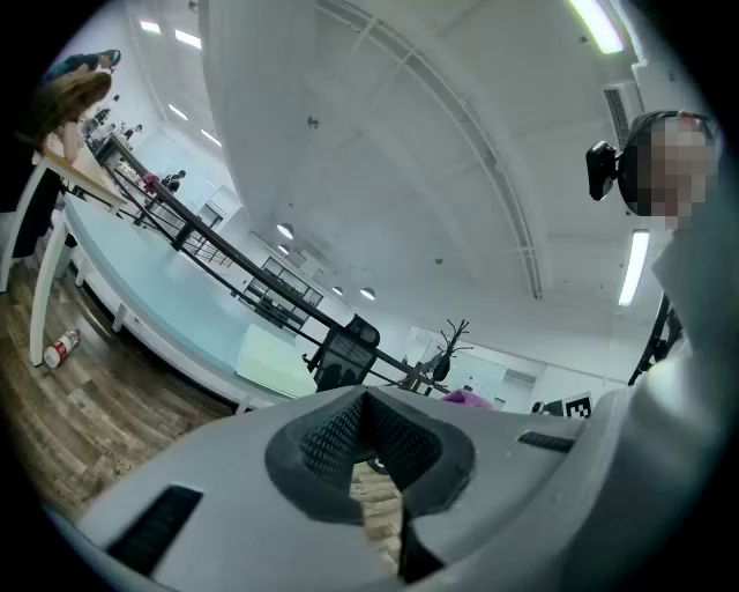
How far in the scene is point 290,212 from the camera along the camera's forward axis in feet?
16.103

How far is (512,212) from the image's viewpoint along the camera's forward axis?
1.911 m

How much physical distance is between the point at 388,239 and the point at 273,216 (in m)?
4.292

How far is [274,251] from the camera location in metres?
6.703

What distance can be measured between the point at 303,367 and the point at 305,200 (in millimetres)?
4821

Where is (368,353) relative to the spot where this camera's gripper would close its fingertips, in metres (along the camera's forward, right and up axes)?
(1.279, -0.012, -0.430)

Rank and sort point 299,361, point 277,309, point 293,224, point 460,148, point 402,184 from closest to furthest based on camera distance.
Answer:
point 299,361 → point 460,148 → point 402,184 → point 293,224 → point 277,309

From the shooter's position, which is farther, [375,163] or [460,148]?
[375,163]

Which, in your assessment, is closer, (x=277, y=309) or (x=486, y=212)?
(x=486, y=212)

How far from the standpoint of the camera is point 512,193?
1577 millimetres

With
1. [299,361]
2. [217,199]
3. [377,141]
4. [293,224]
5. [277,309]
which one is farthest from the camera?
[277,309]

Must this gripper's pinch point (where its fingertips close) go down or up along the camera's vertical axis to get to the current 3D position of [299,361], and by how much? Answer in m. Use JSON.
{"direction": "down", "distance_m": 0.229}

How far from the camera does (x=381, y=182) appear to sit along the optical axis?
2.903 m

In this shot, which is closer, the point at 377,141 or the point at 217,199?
the point at 377,141

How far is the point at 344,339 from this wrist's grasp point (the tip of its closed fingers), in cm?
118.7

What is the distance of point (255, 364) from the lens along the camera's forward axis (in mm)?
439

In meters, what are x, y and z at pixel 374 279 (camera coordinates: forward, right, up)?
(6.007, 0.184, 0.534)

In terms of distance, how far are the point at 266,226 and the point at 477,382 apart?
339.90 inches

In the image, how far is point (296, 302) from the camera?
1.271 metres

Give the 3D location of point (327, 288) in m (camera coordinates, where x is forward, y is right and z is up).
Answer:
(7.923, -1.947, 0.283)

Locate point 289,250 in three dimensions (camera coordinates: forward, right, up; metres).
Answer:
(6.625, -3.267, 1.807)

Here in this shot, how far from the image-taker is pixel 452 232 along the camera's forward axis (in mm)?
3088

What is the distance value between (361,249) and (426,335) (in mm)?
3179

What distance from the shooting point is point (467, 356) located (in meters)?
4.328

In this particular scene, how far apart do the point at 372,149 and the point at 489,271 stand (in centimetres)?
328.2

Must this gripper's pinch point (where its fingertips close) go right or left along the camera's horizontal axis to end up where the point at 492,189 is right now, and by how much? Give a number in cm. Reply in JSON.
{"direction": "right", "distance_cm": 176.3}

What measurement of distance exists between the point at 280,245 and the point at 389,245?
4.506 m
